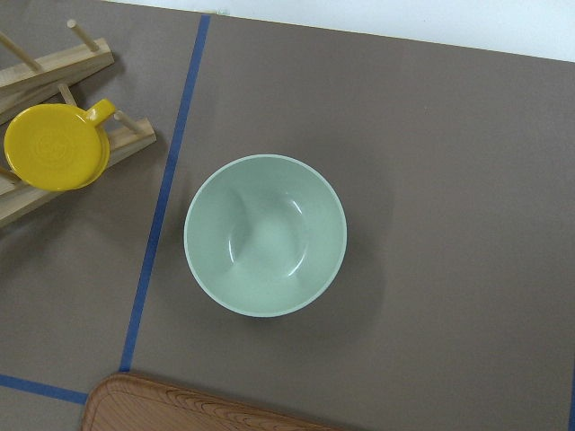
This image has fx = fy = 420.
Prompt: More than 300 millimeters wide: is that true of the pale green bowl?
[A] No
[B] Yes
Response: [A] No

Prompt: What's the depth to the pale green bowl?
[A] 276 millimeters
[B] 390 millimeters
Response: [B] 390 millimeters

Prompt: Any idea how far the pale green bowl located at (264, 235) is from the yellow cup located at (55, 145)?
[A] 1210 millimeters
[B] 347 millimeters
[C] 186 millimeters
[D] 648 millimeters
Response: [C] 186 millimeters

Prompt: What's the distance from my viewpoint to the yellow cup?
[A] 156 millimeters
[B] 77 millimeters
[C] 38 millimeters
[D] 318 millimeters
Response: [D] 318 millimeters

